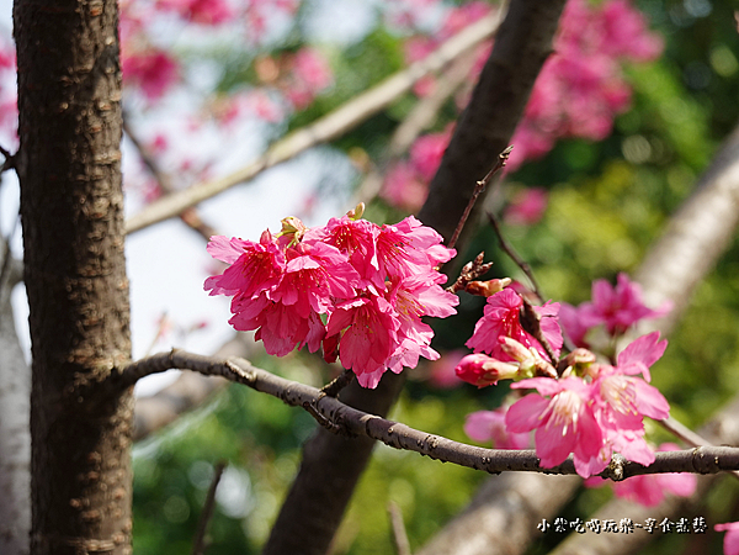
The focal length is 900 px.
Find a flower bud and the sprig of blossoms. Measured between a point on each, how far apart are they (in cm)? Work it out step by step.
Flower bud: pixel (484, 370), depth ≈ 27.8 cm
Sprig of blossoms: pixel (340, 291), depth ≈ 26.0 cm
Difference in the image plane ≈ 5.1 cm
Depth difference = 27.8 - 26.0 = 1.8 cm
Total distance = √(difference in the image plane² + depth difference²) = √(5.1² + 1.8²) = 5.4 cm
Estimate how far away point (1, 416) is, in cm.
41.3
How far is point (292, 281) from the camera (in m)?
0.268
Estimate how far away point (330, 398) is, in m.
0.271
